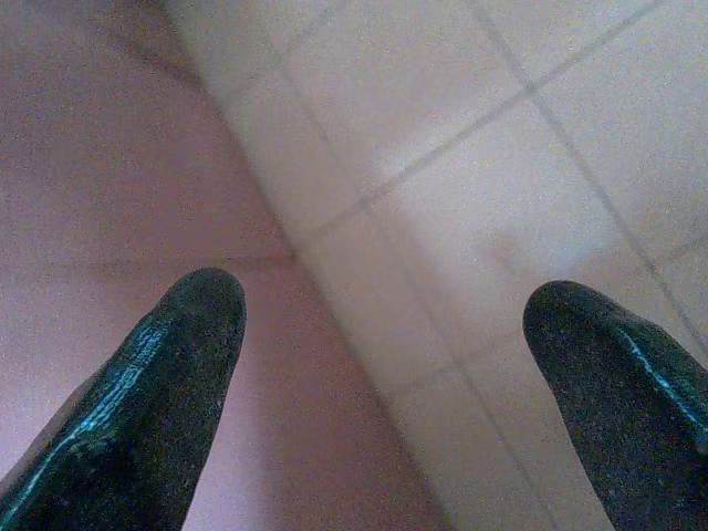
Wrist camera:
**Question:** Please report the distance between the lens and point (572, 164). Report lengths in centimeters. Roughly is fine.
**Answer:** The estimated depth of point (572, 164) from the camera is 65 centimeters.

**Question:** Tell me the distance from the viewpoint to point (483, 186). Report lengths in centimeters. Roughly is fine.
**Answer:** The range from the camera to point (483, 186) is 70 centimeters.

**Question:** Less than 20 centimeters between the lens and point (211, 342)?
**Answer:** Yep

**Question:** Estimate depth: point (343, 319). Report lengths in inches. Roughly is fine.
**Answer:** From where the picture was taken, point (343, 319) is about 32 inches away.

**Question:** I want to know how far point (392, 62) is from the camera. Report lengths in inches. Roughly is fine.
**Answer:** Point (392, 62) sits 30 inches from the camera.

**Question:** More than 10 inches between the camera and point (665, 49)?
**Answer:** Yep

